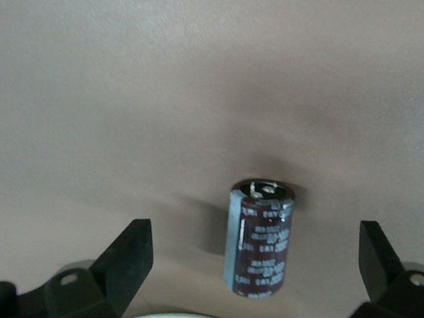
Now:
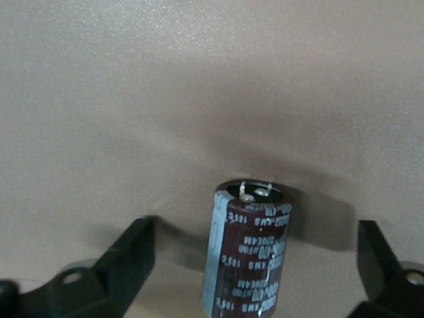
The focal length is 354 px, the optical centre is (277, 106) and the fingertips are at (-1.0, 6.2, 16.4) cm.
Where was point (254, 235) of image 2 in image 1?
[263, 225]
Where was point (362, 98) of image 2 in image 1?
[359, 85]
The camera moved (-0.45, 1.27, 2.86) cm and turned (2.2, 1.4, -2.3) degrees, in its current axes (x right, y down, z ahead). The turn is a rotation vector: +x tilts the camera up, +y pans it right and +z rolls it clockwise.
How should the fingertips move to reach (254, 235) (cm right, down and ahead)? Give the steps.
In image 1: (263, 225)
Lens distortion: small
With the camera's turn undone = (263, 225) rotated by (-2.2, -1.4, 2.3) degrees = (249, 240)
Shift in x = 249 - 254 = -5 px, too small to triangulate
Depth ~ 12.2 cm
Right of the camera = (x - centre x) * depth / focal length = (254 - 277) * 12.2 / 354 = -0.8 cm
Down from the camera = (y - centre y) * depth / focal length = (235 - 106) * 12.2 / 354 = 4.4 cm
From the fingertips = (right, down, depth) - fingertips = (-0.8, 4.4, 12.2) - (-1.0, 6.2, 16.4) = (0.2, -1.8, -4.2) cm
Is that point where the fingertips would close? no
